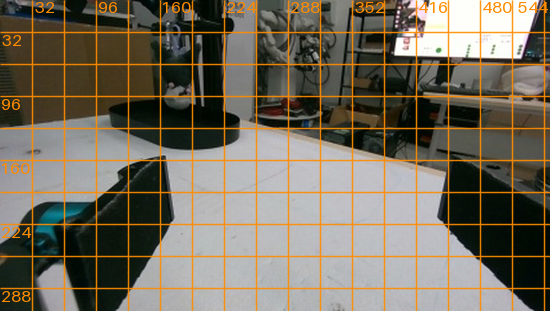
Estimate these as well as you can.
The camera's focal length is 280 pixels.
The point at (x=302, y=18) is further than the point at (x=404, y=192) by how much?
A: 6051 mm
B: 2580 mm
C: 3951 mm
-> B
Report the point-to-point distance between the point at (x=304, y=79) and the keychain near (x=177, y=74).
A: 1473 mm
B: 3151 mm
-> B
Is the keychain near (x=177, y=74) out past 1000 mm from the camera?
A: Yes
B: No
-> B
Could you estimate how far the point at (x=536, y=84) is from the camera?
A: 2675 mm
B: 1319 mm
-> B
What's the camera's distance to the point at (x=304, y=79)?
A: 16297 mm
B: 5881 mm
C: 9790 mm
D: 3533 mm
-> D
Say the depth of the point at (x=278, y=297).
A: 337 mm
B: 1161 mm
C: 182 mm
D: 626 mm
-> C
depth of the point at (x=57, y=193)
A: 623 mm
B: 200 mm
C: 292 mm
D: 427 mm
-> C
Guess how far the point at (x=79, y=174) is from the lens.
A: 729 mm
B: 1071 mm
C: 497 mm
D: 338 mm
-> D
